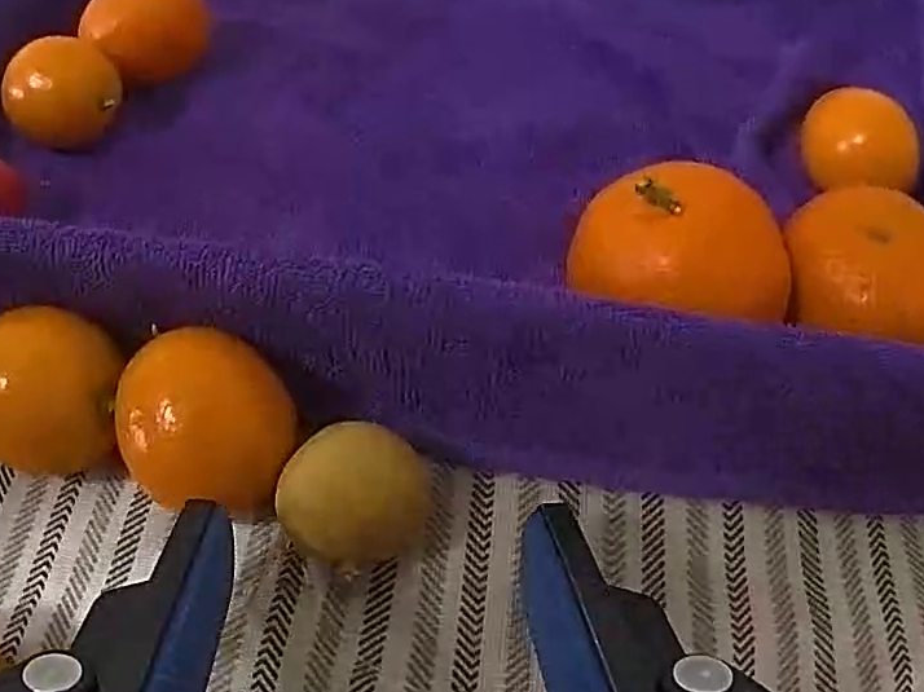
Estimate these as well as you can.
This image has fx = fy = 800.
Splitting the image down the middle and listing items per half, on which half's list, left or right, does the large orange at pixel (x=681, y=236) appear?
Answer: Right.
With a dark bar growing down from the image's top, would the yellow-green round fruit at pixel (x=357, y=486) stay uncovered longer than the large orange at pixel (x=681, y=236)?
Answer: Yes.
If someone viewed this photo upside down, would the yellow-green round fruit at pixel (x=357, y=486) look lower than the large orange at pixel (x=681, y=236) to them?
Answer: No.
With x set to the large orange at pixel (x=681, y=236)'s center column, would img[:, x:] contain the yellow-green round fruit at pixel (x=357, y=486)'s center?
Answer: No.
